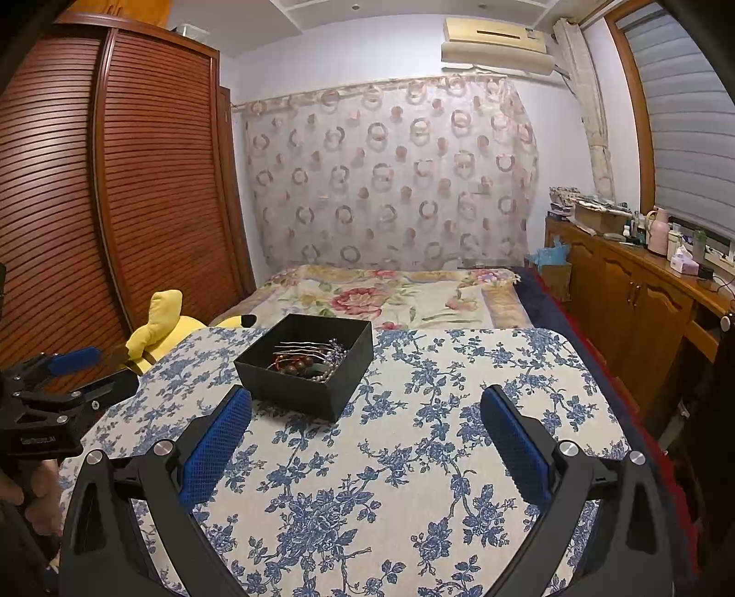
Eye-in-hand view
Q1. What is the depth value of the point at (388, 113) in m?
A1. 1.72

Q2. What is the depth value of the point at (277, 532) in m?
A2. 0.17

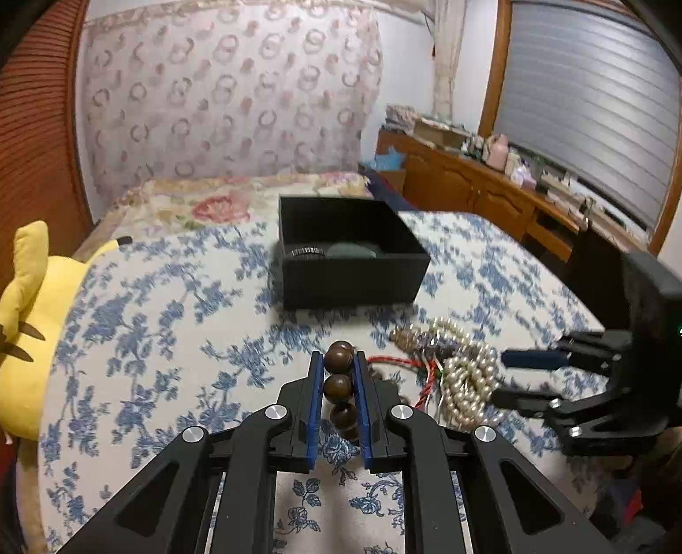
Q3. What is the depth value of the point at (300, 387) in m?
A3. 0.09

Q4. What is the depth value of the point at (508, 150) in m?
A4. 1.36

